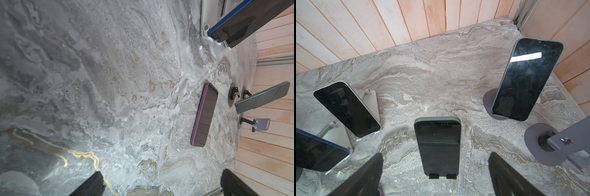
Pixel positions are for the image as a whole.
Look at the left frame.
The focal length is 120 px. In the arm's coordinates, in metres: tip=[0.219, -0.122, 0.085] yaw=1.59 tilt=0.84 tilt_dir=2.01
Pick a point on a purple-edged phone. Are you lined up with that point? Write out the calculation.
Purple-edged phone: pixel (205, 114)
Going straight down, the gripper lands at: (115, 145)
Offset right in the image ≈ 0.219 m
Offset up in the image ≈ 0.004 m
Image right, in the arm's axes = (cos(yaw), sin(yaw)) = (cos(1.59), sin(1.59)) = (-0.019, 1.000)
Image up, in the arm's axes = (-sin(yaw), cos(yaw)) = (-1.000, -0.019)
Move = offset right * image right + offset up * image up = 0.219 * (-0.019, 1.000) + 0.004 * (-1.000, -0.019) = (-0.008, 0.219) m
Target = tip + move = (0.219, -0.122) + (-0.008, 0.219) = (0.211, 0.097) m
Distance to move = sqrt((-0.008)^2 + 0.219^2) = 0.219 m
Lined up (within 0.02 m)? 0.219 >= 0.02, so no
